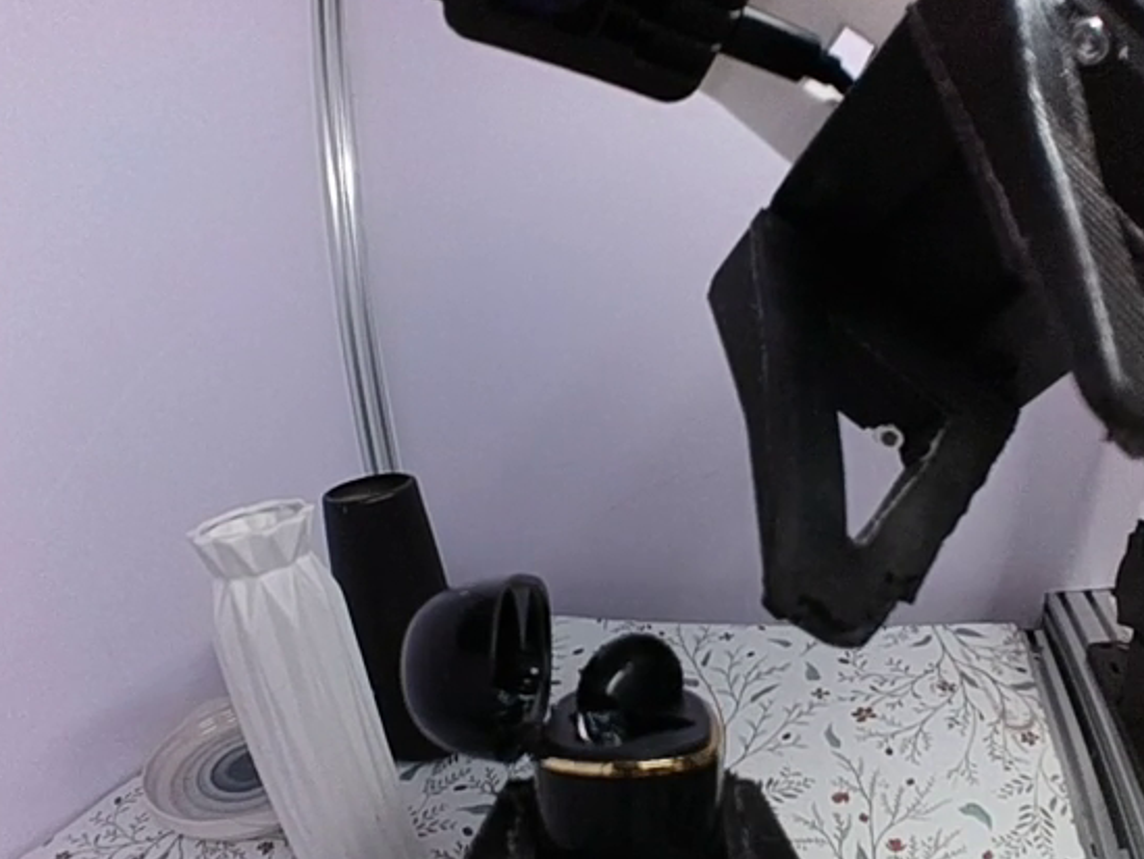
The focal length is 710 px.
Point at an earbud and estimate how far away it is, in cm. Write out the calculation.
Location: (631, 683)
Edge pixels: (579, 689), (683, 689)
Size in the image = 683 − 579 = 104 px
Physical size ≈ 1.2 cm
Distance from the camera = focal length × physical size ÷ size in the image = 710 × 1.2 ÷ 104 = 8.2 cm
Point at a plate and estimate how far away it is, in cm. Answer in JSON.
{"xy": [206, 793], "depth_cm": 43.6}
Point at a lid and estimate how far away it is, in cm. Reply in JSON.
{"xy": [479, 641], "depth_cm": 7.3}
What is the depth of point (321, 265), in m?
0.741
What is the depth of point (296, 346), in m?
0.708
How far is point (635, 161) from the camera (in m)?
0.643
